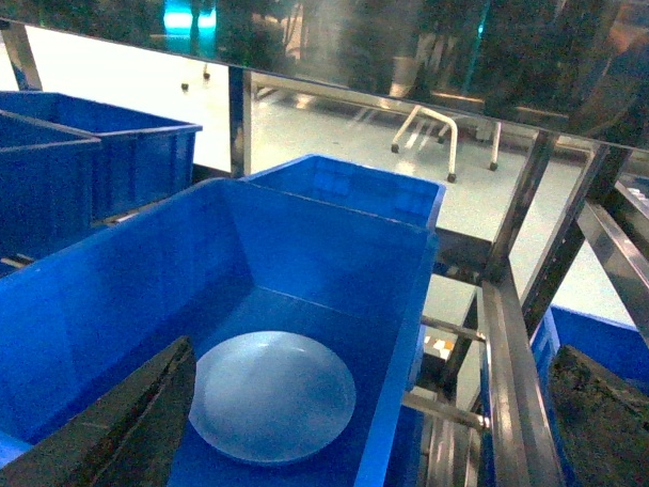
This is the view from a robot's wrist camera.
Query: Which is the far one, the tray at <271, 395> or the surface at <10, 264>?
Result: The surface at <10, 264>.
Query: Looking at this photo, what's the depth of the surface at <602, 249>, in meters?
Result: Approximately 0.660 m.
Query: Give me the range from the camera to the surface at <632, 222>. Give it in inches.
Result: Approximately 27.5 in.
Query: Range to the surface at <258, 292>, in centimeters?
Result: Approximately 67.0 cm.
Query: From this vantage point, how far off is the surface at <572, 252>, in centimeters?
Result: Approximately 87.2 cm.
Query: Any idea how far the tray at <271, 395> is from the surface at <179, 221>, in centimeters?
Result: Approximately 24.7 cm.
